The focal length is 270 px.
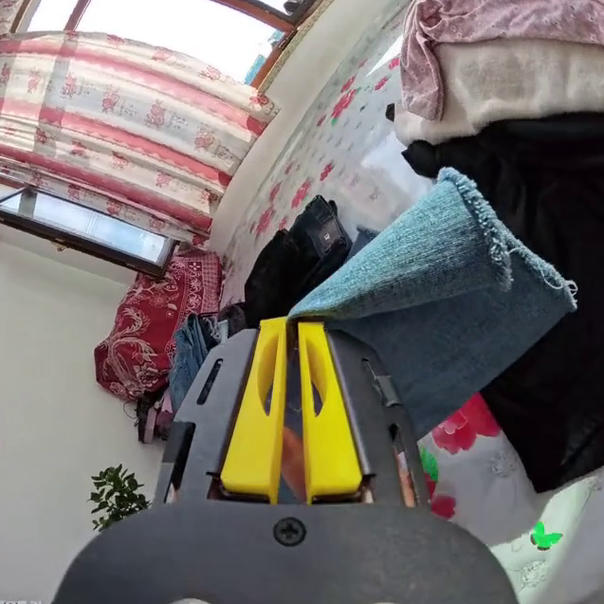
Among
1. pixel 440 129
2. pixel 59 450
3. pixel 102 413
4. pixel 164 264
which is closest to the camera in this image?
pixel 440 129

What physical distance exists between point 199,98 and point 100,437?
6.531ft

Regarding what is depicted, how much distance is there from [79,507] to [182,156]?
2.004 metres

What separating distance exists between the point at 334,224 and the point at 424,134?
313 millimetres

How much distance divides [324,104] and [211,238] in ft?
3.725

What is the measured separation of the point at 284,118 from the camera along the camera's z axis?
1.414 metres

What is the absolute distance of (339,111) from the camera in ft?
3.662

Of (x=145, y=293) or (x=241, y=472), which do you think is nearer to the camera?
(x=241, y=472)

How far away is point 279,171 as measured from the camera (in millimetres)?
1556

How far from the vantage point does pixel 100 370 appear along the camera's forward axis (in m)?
1.266

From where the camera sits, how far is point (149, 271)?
147.7 cm

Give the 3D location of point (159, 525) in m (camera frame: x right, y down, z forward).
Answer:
(-0.029, 0.046, 0.037)

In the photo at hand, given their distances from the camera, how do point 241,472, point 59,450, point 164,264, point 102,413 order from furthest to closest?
point 164,264
point 102,413
point 59,450
point 241,472

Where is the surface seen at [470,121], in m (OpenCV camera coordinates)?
(0.286, -0.306, 0.342)

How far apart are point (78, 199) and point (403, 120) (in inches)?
75.63

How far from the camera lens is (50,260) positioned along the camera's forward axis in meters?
1.591

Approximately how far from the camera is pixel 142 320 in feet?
4.300

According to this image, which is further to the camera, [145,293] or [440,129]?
[145,293]

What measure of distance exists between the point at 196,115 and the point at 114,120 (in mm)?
522

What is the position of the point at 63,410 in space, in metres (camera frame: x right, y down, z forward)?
(-1.326, 0.574, 1.019)

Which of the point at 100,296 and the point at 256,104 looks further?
the point at 100,296

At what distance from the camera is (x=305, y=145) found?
1.343m

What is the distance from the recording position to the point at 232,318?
1.027 metres
